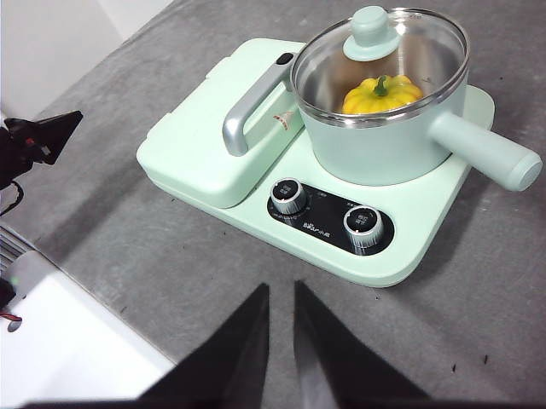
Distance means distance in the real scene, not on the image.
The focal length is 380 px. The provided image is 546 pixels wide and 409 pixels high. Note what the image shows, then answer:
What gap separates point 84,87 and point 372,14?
70.8cm

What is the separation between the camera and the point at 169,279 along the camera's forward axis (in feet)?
1.489

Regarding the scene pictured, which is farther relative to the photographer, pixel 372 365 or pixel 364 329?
pixel 364 329

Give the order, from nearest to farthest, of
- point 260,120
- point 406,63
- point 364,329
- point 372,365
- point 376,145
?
point 372,365
point 376,145
point 364,329
point 406,63
point 260,120

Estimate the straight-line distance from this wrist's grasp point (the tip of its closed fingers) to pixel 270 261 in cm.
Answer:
30.6

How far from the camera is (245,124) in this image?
408 mm

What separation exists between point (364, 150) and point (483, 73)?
275mm

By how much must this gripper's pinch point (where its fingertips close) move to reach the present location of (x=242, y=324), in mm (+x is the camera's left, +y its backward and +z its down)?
(10, 30, 0)

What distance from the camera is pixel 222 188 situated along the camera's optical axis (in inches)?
15.68

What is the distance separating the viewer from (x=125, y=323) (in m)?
0.435

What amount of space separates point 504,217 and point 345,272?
17.4 cm

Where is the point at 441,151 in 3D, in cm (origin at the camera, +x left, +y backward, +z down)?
(-14.6, -35.0, -4.7)

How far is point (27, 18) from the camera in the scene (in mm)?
1214

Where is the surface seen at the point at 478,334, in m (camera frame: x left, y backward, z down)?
(-0.166, -0.323, 0.110)

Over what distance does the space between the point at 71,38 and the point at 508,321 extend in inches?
58.88

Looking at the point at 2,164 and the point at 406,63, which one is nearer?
the point at 406,63

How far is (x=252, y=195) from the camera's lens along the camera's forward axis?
0.416 m

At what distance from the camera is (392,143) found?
328 mm

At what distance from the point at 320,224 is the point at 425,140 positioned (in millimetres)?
119

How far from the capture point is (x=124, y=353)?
412mm

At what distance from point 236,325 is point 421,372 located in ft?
0.925

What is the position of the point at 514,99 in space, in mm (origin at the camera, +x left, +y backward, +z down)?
(-280, -461, -124)

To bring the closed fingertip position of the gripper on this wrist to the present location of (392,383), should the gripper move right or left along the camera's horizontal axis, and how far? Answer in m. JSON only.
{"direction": "right", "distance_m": 0.019}

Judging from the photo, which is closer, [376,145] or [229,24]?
[376,145]

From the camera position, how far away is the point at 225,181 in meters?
0.399

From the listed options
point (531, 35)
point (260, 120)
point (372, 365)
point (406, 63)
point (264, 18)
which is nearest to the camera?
point (372, 365)

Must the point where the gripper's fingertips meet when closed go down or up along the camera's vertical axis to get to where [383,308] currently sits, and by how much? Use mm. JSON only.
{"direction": "down", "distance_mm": 68}
